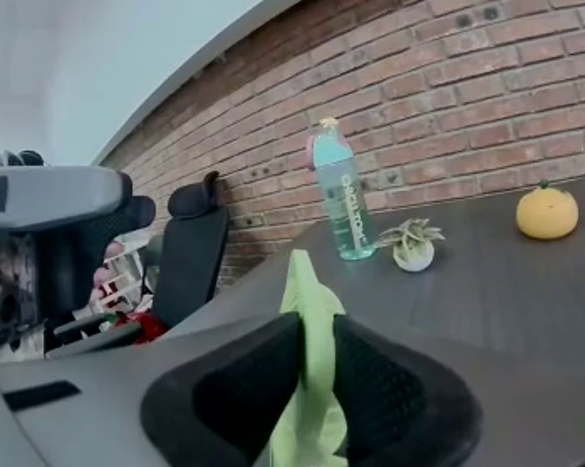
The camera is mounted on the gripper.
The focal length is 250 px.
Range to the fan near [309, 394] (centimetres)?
10.6 cm
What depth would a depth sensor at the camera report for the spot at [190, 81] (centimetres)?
95.7 cm
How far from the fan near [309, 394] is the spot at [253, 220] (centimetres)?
96.2 cm
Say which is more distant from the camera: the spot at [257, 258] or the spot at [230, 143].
the spot at [257, 258]
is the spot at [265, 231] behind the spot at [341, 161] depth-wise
yes
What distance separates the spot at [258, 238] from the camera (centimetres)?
106.8 cm
